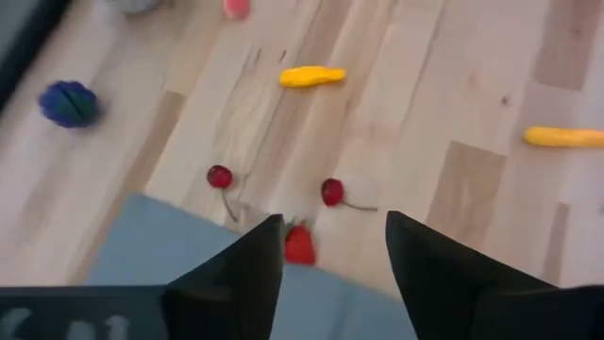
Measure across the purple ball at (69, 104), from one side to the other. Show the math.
Actual size ≈ 4.7 cm
Edge pixels: (69, 81), (69, 127)
Size in pixels = 127 − 81 = 46 px
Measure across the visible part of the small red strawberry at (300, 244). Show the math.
Actual size ≈ 3.2 cm
Edge pixels: (300, 225), (300, 263)
Size in pixels = 263 − 225 = 38 px
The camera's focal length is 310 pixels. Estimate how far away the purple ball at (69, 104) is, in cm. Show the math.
Depth = focal length × actual size ÷ size in pixels = 310 × 4.7 ÷ 46 = 31.7 cm
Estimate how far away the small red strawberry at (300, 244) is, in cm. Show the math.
Depth = focal length × actual size ÷ size in pixels = 310 × 3.2 ÷ 38 = 26.1 cm
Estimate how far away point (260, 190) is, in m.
0.29
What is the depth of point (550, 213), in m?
0.24
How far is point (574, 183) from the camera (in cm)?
24.5
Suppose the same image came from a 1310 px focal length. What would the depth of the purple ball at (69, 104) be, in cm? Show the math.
Depth = focal length × actual size ÷ size in pixels = 1310 × 4.7 ÷ 46 = 133.8 cm
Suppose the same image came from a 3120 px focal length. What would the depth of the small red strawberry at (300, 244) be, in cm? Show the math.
Depth = focal length × actual size ÷ size in pixels = 3120 × 3.2 ÷ 38 = 262.7 cm
